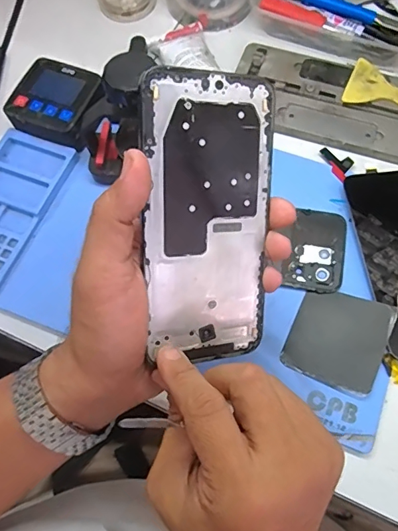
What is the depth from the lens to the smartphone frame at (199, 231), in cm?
25.2
